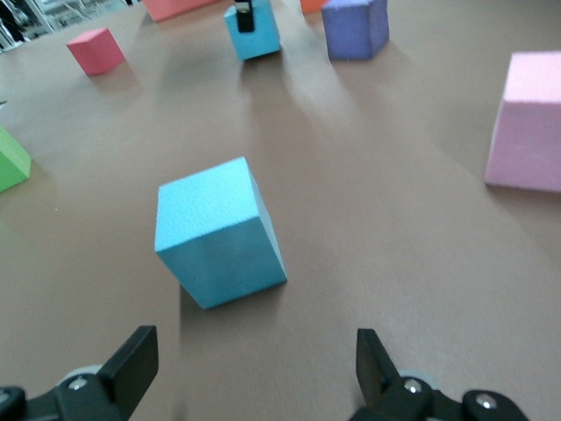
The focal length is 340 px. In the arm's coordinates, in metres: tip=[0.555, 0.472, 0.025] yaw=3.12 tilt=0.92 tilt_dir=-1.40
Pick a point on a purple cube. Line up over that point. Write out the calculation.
Purple cube: pixel (355, 24)
Where the gripper would land: (279, 362)
Error right in the picture ~ 0.106 m
Error up in the picture ~ 0.354 m
Picture right, in the arm's axes = (cos(yaw), sin(yaw)) = (cos(3.12), sin(3.12)) = (-1.000, 0.022)
Picture up, in the arm's axes = (-sin(yaw), cos(yaw)) = (-0.022, -1.000)
Move = error right * picture right + error up * picture up = 0.106 * (-1.000, 0.022) + 0.354 * (-0.022, -1.000) = (-0.114, -0.352) m
New position = tip + move = (0.555, 0.472) + (-0.114, -0.352) = (0.441, 0.120) m
Length of the move = sqrt((-0.114)**2 + (-0.352)**2) = 0.370 m
Already lined up (within 0.02 m)? 0.370 >= 0.02, so no
